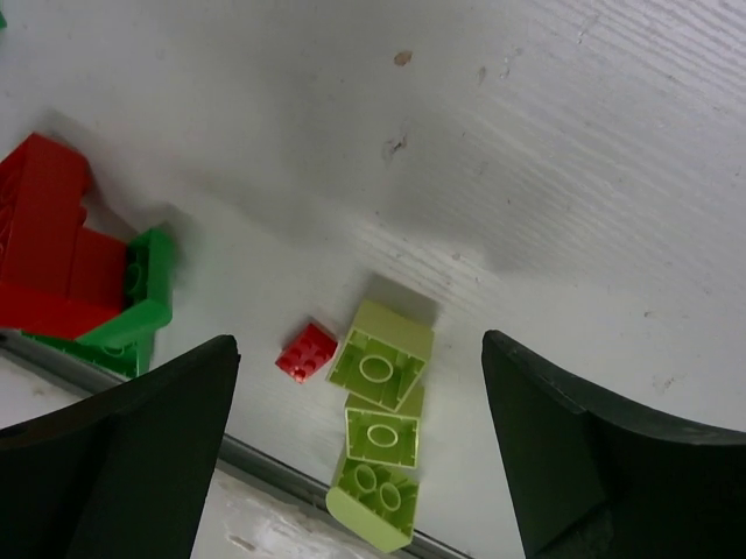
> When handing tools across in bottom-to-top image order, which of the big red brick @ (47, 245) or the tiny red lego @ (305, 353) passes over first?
The tiny red lego
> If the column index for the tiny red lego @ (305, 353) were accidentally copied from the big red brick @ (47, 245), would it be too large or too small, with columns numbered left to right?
Too small
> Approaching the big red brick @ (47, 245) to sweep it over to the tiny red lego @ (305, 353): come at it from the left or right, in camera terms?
Left
